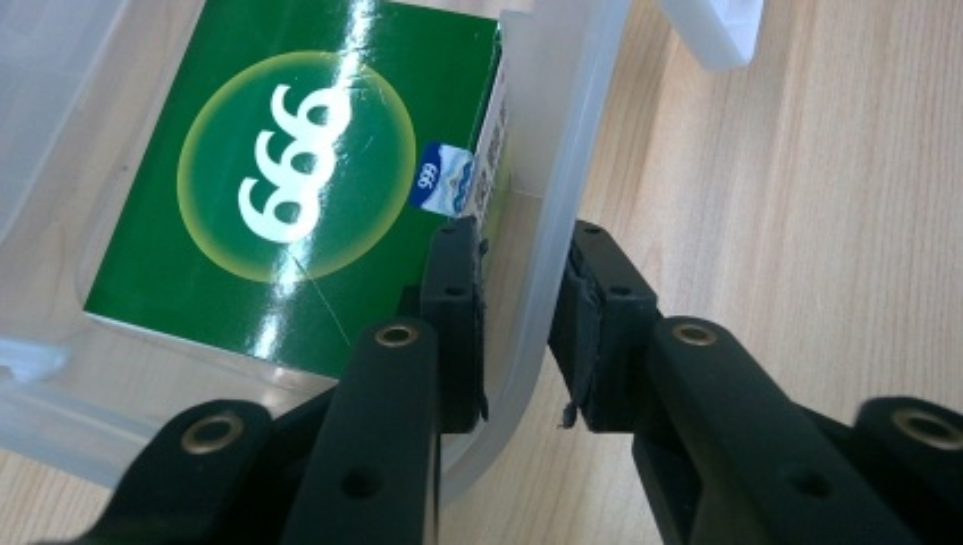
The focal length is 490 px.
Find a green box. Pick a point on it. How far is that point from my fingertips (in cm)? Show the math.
Where the fingertips would meet: pixel (503, 251), depth: about 10.8 cm
Green box: pixel (278, 221), depth: about 10.5 cm
Ahead = object depth - fingertip depth = 10.5 - 10.8 = -0.3 cm
Right of the fingertips: about -4.8 cm
Down from the fingertips: about -0.6 cm
Total distance = sqrt(ahead^2 + right^2 + down^2) = sqrt((-0.3)^2 + (-4.8)^2 + (-0.6)^2) = 4.8 cm
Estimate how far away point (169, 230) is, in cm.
10.6
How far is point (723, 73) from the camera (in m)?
0.189
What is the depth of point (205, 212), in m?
0.107
